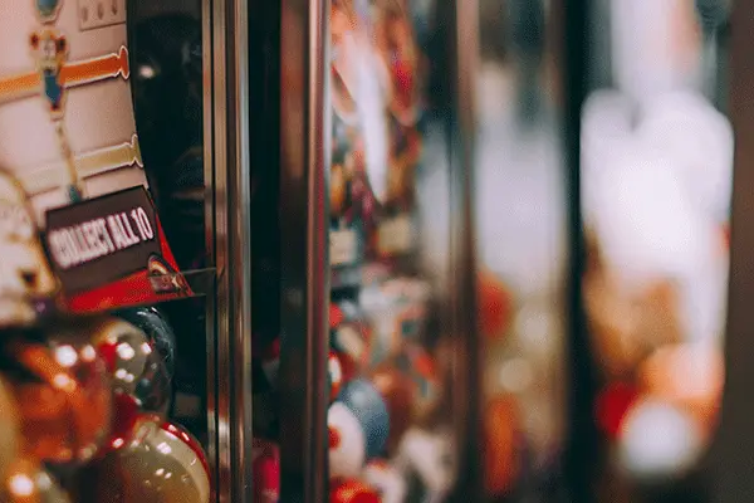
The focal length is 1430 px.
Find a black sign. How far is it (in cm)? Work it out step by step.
Location: (102, 239)
Endpoints: (52, 263), (156, 213)
Size in the image = sqrt((156 - 52)^2 + (263 - 213)^2) = 115 px
Physical size: about 5.0 cm
Distance from the camera = focal length * physical size / size in the image = 1430 * 5.0 / 115 = 62.2 cm
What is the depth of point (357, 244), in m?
0.82
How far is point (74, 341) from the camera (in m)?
0.61
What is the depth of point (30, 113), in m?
0.59
